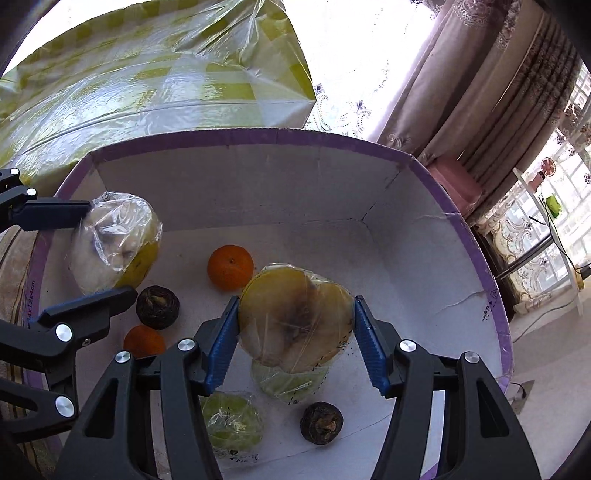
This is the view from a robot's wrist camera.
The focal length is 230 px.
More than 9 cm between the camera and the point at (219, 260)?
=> Yes.
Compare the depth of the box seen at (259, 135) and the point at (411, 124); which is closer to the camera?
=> The box seen at (259, 135).
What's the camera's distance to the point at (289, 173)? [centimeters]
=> 19.8 cm.
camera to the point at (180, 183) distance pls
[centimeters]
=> 16.7 cm.
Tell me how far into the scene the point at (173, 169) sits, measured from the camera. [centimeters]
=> 15.2 cm.
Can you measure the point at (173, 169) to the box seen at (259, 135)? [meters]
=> 0.072 m.
